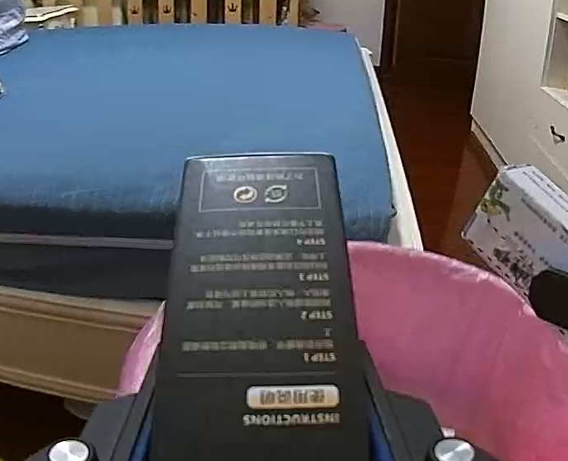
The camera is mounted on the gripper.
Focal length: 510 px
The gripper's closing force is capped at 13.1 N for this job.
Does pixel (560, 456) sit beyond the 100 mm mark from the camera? Yes
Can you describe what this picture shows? A gripper holds a black box with upside-down printed instructions above something pink, with a blue-covered bed behind it and a white cabinet to the right.
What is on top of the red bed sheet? The bed sheet is blue, not red.
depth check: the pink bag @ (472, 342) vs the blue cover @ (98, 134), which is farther The blue cover
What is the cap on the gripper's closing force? The closing force is capped at 13.1 N.
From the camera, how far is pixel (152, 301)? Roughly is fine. 751 mm
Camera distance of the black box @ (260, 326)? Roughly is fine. 98 mm
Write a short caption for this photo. Gripper holding a box in a bedroom
